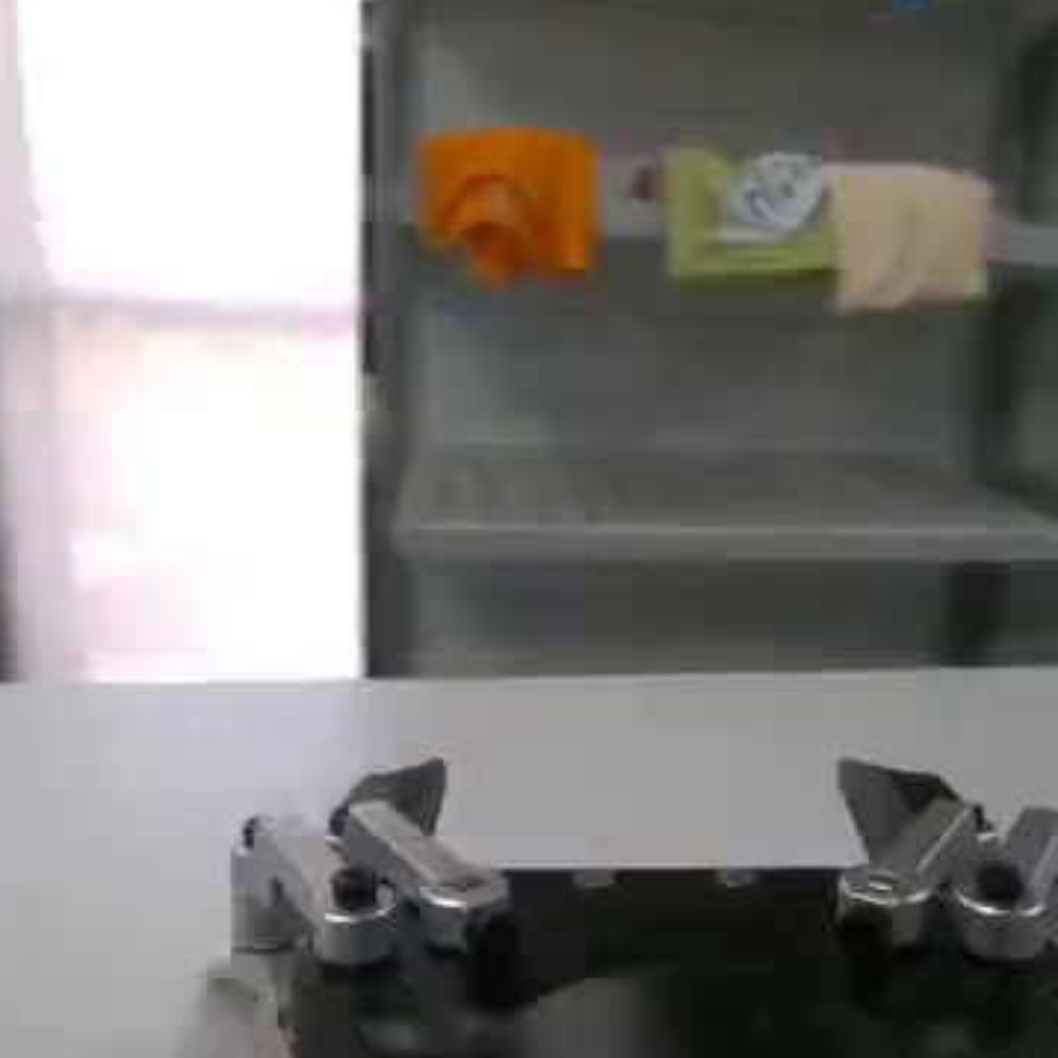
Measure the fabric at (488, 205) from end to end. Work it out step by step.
Physical size ≈ 18.1 cm
Opposite edges: (421, 205), (592, 205)
Size in pixels = 592 - 421 = 171 px
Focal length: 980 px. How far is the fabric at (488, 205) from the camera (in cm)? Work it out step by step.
Distance from the camera = focal length · physical size / size in pixels = 980 · 18.1 / 171 = 103.7 cm
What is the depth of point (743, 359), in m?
1.501
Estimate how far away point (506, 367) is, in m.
1.454
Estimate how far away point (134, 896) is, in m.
0.375
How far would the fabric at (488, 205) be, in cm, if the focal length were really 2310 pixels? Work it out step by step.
Distance from the camera = focal length · physical size / size in pixels = 2310 · 18.1 / 171 = 244.5 cm
